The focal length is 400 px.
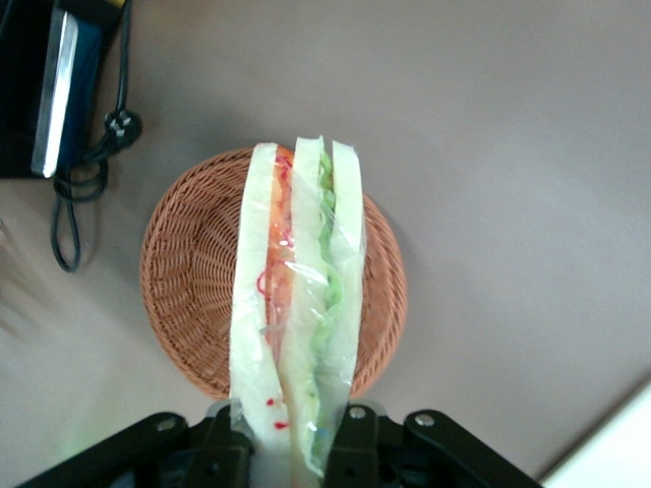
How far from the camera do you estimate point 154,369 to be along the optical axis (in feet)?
1.724

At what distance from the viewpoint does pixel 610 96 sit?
35.9 cm

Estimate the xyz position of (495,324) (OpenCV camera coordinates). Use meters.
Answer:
(0.178, 0.081, 0.419)

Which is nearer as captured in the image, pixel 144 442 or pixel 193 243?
pixel 144 442

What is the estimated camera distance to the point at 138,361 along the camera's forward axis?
20.81 inches

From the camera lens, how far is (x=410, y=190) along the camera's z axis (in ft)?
1.354

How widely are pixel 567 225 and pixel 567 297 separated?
74mm

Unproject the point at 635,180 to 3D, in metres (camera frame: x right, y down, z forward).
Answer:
(0.287, -0.064, 0.367)

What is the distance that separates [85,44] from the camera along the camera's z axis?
394 millimetres

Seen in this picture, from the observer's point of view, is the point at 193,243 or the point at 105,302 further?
the point at 105,302

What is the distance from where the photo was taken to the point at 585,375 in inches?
16.09

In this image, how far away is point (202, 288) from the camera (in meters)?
0.472

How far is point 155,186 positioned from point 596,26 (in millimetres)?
483

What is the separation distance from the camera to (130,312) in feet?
1.697

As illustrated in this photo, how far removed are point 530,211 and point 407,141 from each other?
0.141 meters

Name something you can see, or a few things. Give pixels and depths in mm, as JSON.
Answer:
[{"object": "sandwich", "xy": [295, 305], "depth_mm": 128}, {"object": "reddish-brown wicker basket", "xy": [193, 295], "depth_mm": 477}]

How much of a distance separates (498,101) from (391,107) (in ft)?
0.339

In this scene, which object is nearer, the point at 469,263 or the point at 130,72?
the point at 469,263
